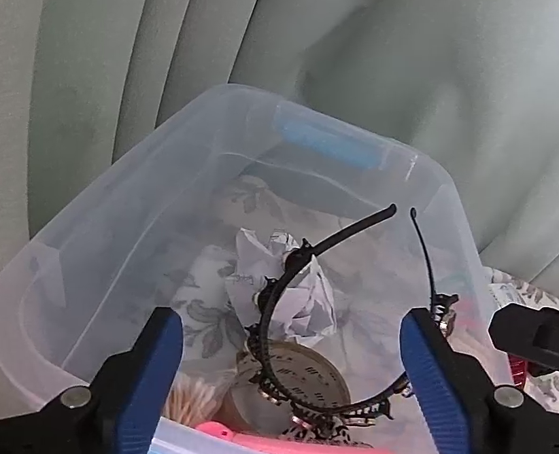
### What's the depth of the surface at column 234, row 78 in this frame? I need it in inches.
17 inches.

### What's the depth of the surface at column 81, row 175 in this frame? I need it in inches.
11 inches.

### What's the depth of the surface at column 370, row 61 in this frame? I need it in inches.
16 inches.

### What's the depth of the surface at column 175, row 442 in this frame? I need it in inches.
5 inches.

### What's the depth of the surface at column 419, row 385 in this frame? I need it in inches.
4 inches.

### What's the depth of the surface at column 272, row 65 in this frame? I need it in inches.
17 inches.

